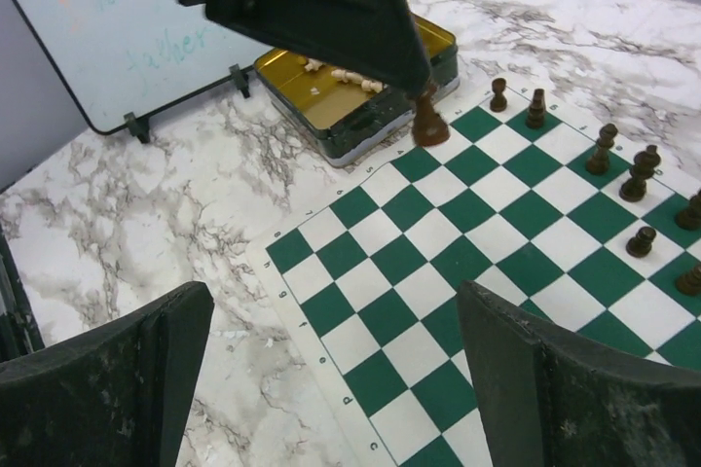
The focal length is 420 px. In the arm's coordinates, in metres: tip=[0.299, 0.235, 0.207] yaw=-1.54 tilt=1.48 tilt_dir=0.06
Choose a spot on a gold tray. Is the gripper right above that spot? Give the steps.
Gold tray: at (321, 97)
Going straight down, the gripper lands at: (407, 409)
Offset right in the picture ≈ -0.071 m
Offset up in the picture ≈ 0.351 m
Picture right, in the arm's axes = (cos(yaw), sin(yaw)) = (cos(-1.54), sin(-1.54)) = (0.031, -1.000)
Picture up, in the arm's axes = (-sin(yaw), cos(yaw)) = (1.000, 0.031)
Move = offset right × picture right + offset up × picture up = -0.071 × (0.031, -1.000) + 0.351 × (1.000, 0.031) = (0.349, 0.082) m
Target = tip + move = (0.299, 0.235) + (0.349, 0.082) = (0.648, 0.317) m
Distance to move = √(0.349² + 0.082²) = 0.359 m
Lined up (within 0.02 m)? 0.359 ≥ 0.02, so no
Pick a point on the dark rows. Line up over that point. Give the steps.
Dark rows: at (641, 173)
Going straight down, the gripper lands at: (407, 409)
Offset right in the picture ≈ 0.192 m
Offset up in the picture ≈ 0.145 m
Picture right, in the arm's axes = (cos(yaw), sin(yaw)) = (cos(-1.54), sin(-1.54)) = (0.031, -1.000)
Picture up, in the arm's axes = (-sin(yaw), cos(yaw)) = (1.000, 0.031)
Move = offset right × picture right + offset up × picture up = 0.192 × (0.031, -1.000) + 0.145 × (1.000, 0.031) = (0.151, -0.188) m
Target = tip + move = (0.299, 0.235) + (0.151, -0.188) = (0.450, 0.047) m
Distance to move = √(0.151² + (-0.188)²) = 0.241 m
Lined up before the move (within 0.02 m)? 0.241 ≥ 0.02, so no
